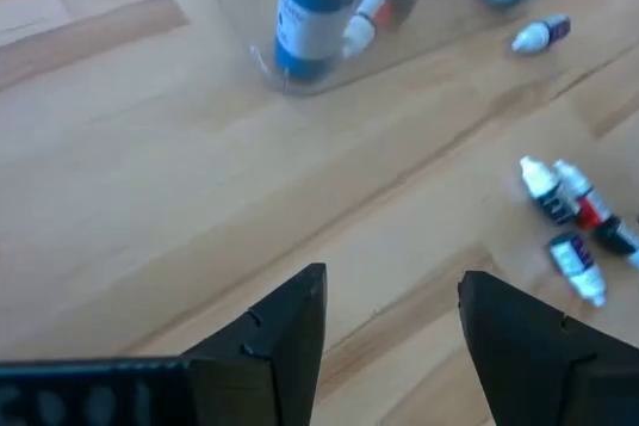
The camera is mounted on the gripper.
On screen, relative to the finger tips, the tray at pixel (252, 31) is higher.
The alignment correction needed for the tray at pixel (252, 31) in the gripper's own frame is 8.7 centimetres to the left and 8.4 centimetres up.
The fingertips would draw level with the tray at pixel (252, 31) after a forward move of 19.4 centimetres.
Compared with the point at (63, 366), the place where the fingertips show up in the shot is higher.
